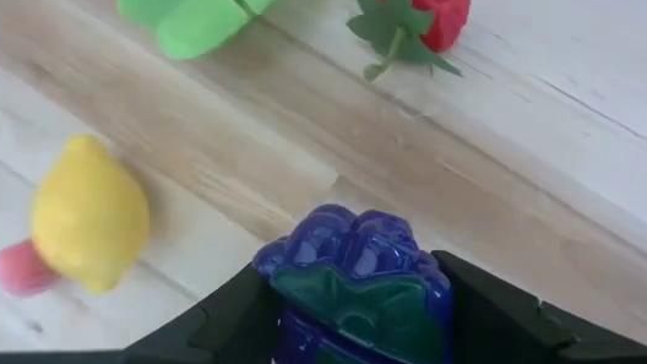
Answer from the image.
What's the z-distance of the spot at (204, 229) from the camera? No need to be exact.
0.18 meters

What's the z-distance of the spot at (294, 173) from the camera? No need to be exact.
0.16 meters

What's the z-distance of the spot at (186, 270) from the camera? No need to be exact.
0.18 meters

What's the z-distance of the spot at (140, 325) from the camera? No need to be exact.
0.19 meters

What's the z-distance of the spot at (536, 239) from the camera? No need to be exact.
0.15 meters

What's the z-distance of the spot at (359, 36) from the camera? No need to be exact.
0.13 meters

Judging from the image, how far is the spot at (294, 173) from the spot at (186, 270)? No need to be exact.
0.07 meters

